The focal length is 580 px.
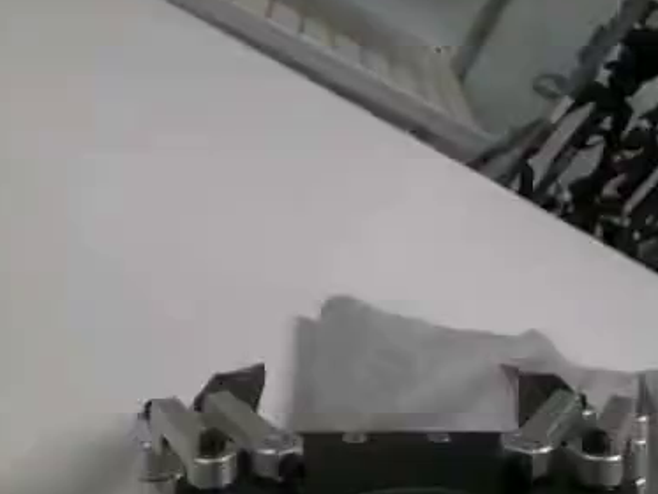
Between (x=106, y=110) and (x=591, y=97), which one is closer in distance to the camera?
(x=106, y=110)

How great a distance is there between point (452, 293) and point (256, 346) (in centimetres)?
17.6

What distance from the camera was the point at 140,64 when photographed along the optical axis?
1.418 feet

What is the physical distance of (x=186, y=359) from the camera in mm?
249

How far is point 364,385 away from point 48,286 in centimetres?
14.9

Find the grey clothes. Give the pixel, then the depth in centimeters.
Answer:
(394, 355), 31.5 centimeters

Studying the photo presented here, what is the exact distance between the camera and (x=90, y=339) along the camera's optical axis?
0.233 meters

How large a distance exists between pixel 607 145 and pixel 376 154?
76.8cm

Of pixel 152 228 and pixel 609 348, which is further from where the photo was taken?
pixel 609 348

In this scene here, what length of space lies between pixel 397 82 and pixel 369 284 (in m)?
0.723

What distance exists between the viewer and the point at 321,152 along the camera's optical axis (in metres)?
0.475

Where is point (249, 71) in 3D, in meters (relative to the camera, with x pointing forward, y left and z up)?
(0.528, 0.071, 0.159)

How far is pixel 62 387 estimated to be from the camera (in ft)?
0.696

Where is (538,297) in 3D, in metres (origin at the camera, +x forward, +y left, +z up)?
(0.469, -0.172, -0.041)

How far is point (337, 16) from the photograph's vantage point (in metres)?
1.120

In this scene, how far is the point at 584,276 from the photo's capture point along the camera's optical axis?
21.84 inches

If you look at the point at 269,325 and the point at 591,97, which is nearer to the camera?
the point at 269,325

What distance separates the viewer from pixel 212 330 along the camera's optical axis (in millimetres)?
268
